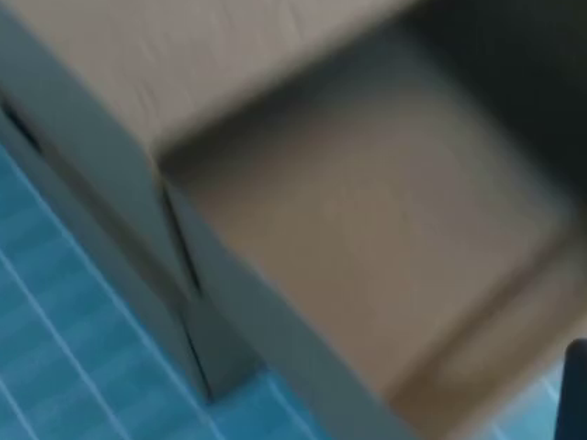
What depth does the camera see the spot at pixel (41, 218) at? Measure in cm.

From the viewpoint of this photo, the spot at pixel (41, 218) is 67.8 centimeters away.

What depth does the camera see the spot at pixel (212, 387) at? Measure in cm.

From the viewpoint of this photo, the spot at pixel (212, 387) is 54.7 centimeters away.

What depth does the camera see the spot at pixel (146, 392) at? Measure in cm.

From the viewpoint of this photo, the spot at pixel (146, 392) is 58.4 centimeters away.

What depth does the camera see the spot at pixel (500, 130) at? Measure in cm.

From the viewpoint of this photo, the spot at pixel (500, 130) is 52.0 centimeters away.

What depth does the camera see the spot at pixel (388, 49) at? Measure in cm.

From the viewpoint of this photo, the spot at pixel (388, 49) is 54.9 centimeters away.

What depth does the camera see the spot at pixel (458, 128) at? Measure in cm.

From the viewpoint of this photo, the spot at pixel (458, 128) is 52.1 centimeters away.

